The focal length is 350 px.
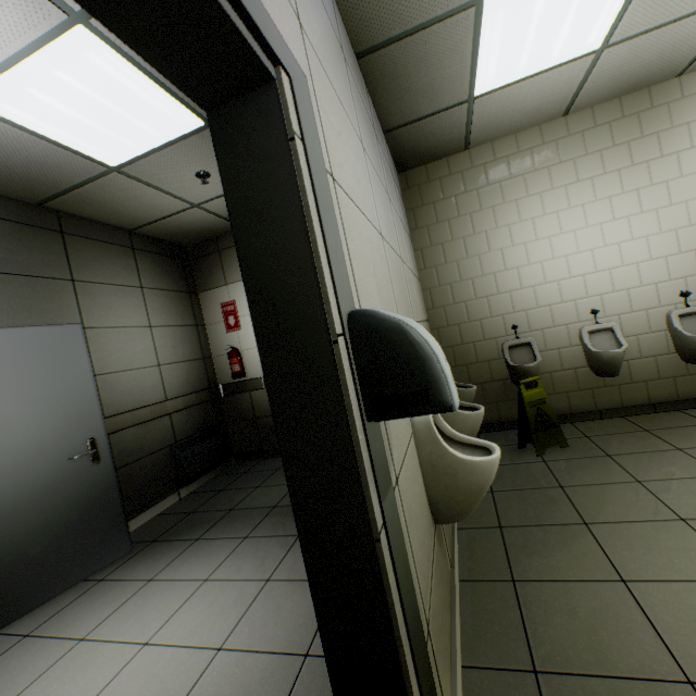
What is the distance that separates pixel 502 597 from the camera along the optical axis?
176 centimetres

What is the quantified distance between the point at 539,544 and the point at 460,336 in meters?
2.51

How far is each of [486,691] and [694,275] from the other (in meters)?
4.23

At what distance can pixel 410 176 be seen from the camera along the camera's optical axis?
4.23 m

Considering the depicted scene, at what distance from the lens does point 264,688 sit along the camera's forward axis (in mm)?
1541

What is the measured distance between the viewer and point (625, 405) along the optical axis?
3787 mm

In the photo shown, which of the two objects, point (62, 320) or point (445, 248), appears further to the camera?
point (445, 248)

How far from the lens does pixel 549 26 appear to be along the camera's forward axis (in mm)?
2439

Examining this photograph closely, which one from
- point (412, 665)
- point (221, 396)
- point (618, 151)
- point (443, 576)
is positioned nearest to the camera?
point (412, 665)

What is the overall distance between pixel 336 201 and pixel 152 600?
279 centimetres

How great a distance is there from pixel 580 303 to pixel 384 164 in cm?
267

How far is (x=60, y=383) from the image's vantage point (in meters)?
2.80

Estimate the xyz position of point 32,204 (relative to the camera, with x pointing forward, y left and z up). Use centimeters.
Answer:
(326, 296, 134)

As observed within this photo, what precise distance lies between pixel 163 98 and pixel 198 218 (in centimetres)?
202

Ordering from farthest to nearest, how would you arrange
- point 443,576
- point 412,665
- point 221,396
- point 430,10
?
point 221,396 → point 430,10 → point 443,576 → point 412,665

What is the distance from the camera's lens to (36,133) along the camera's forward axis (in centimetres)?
243

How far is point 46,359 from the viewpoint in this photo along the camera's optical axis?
2.75m

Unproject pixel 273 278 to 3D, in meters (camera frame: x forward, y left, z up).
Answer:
(0.86, 0.18, 0.17)

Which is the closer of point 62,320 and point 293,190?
point 293,190

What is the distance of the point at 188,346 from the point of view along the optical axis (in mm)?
4809

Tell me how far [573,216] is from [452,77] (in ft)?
6.74

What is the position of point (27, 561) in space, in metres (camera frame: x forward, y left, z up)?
(2.48, 2.28, -1.52)

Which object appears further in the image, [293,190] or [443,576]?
[443,576]
